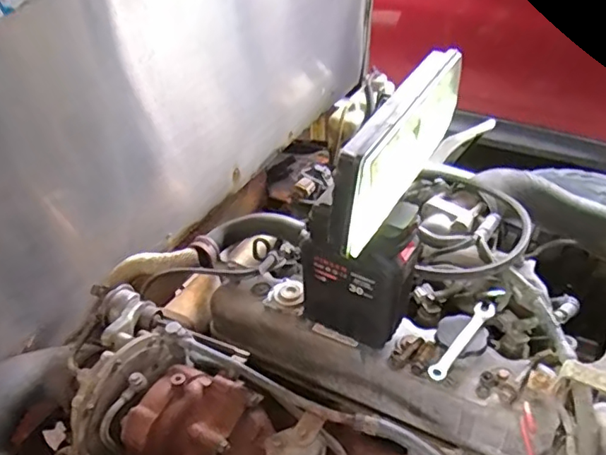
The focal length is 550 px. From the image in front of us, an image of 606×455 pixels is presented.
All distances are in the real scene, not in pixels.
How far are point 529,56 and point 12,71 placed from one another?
86.02 inches

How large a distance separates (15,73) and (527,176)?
717 mm

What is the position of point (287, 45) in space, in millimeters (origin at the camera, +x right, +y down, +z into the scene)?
(-31, -355, 1083)

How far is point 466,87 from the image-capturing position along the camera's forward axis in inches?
93.66

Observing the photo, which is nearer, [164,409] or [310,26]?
[164,409]

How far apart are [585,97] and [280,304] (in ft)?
6.375

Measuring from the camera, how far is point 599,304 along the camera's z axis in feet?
3.023

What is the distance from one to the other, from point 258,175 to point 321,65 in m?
0.342

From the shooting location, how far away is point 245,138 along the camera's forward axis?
103.5 centimetres

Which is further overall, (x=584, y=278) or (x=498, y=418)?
(x=584, y=278)

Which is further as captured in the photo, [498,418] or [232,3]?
[232,3]

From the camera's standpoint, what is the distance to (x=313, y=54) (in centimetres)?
123.2

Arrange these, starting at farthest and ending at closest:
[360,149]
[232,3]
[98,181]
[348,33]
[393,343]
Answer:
1. [348,33]
2. [232,3]
3. [98,181]
4. [393,343]
5. [360,149]

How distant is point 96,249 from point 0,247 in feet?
0.514

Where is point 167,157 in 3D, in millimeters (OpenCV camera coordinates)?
(-210, -108, 863)

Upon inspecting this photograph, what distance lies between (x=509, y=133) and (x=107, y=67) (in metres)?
1.692

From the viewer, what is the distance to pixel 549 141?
79.57 inches

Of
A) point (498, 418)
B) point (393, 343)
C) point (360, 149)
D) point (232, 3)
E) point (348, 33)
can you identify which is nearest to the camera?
point (360, 149)

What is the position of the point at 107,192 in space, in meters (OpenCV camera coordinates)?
(-0.275, -0.049, 0.780)

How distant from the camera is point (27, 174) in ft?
2.145

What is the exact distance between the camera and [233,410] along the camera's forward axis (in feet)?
1.999

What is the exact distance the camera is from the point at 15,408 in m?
0.669

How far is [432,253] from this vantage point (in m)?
0.753
